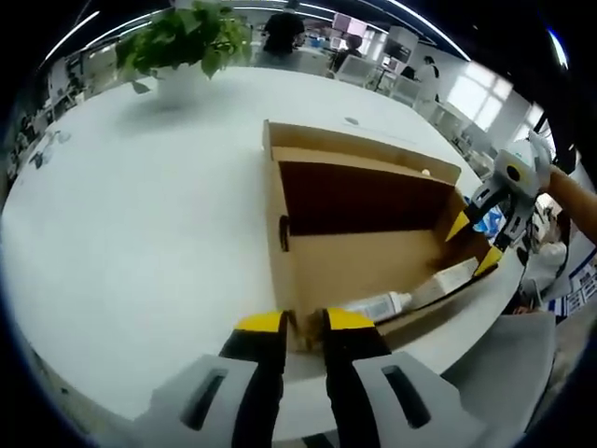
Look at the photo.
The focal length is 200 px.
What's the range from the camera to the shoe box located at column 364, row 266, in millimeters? 229
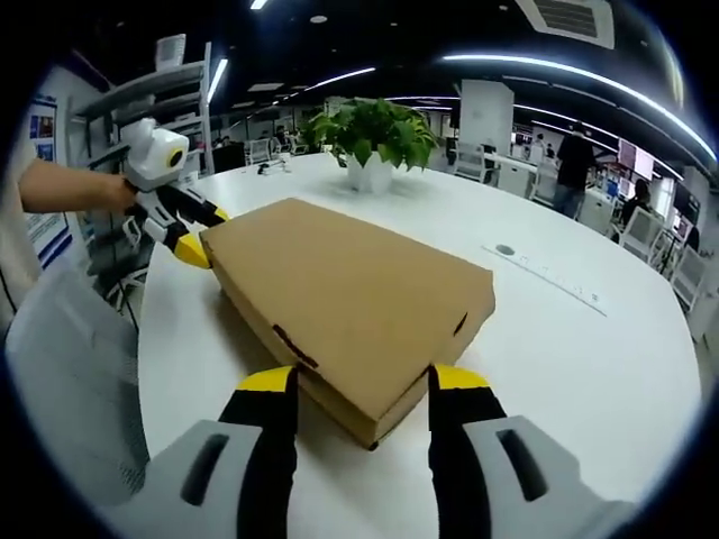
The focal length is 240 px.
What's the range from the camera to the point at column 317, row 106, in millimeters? 5537
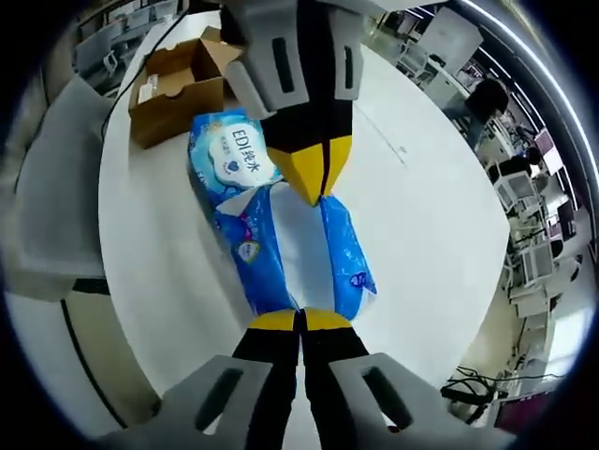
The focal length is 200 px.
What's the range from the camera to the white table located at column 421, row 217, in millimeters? 325
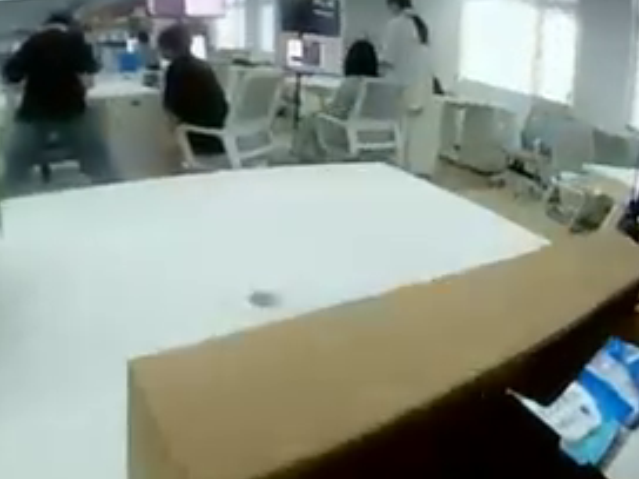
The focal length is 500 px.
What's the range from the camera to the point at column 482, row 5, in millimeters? 4881
